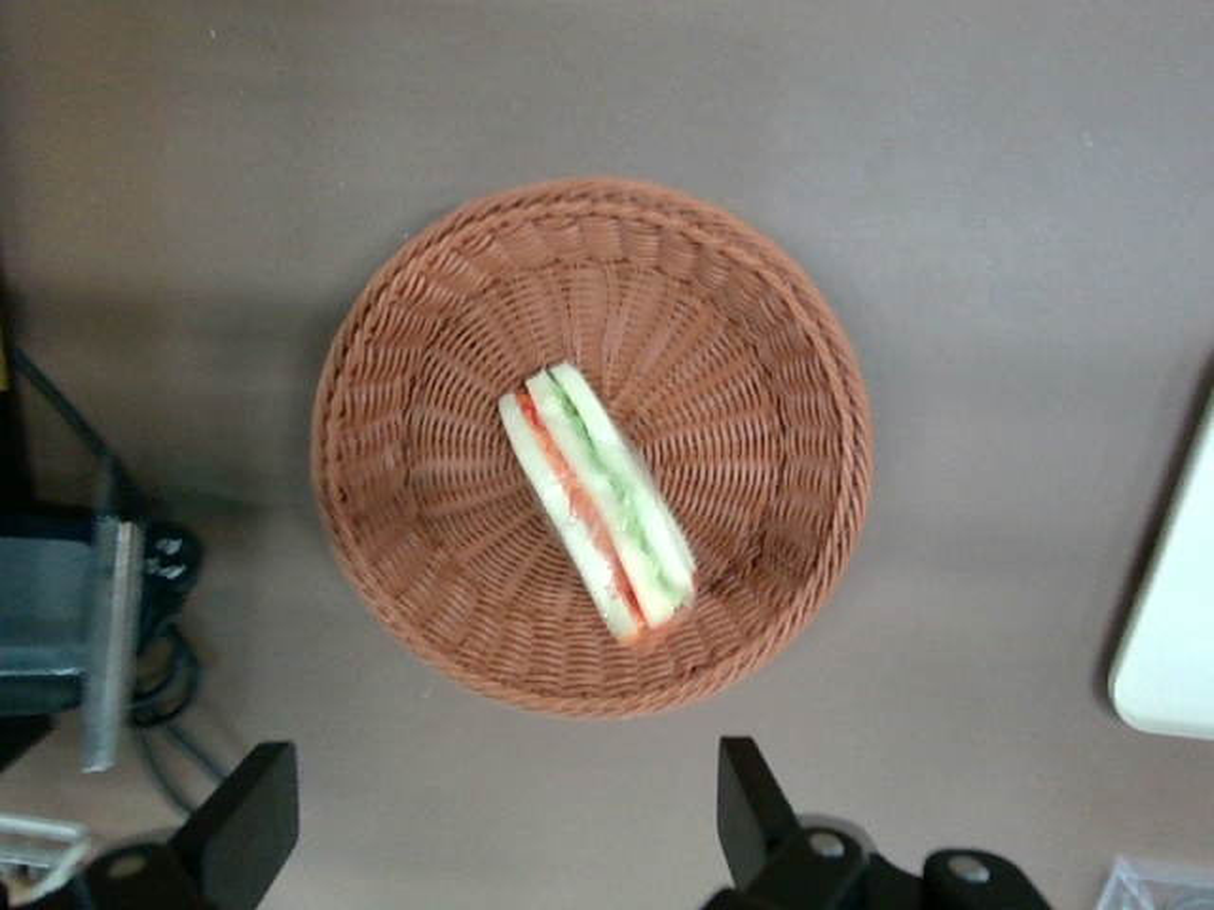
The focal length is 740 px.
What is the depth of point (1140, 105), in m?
0.385
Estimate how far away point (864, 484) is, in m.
0.385
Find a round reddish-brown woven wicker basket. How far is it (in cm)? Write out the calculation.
Position in the image: (425, 361)
Opposite edges: (312, 447), (871, 447)
Span in pixels = 871 - 312 = 559 px
Actual span ≈ 28.9 cm
Distance from the camera = focal length * actual span / span in pixels = 740 * 28.9 / 559 = 38.3 cm
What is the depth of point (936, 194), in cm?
39.7
